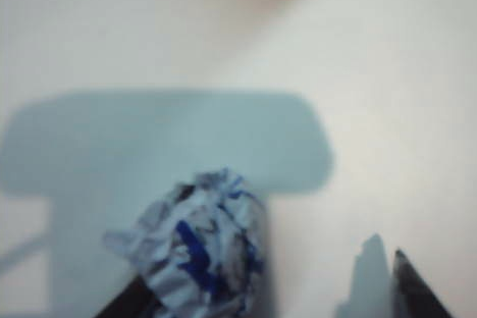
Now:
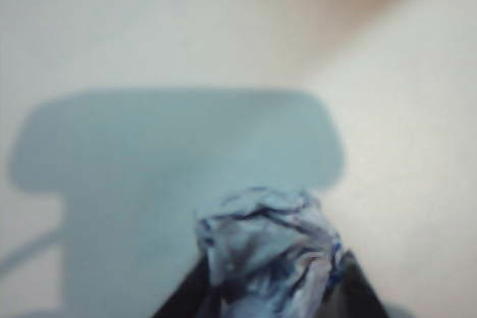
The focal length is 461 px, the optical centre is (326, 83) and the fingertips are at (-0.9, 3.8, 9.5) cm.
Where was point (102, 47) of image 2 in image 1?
[28, 40]
